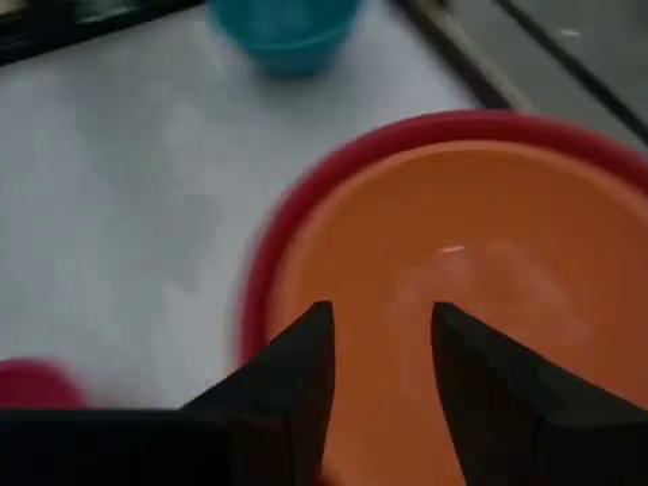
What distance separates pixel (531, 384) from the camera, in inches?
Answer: 2.5 inches.
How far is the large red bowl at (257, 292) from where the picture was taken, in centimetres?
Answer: 24.1 centimetres.
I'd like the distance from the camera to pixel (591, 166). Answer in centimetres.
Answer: 25.2 centimetres.
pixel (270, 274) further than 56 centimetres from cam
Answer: Nope.
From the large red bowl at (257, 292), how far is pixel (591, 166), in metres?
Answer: 0.208 metres.
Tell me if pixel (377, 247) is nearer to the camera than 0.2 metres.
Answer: Nope.
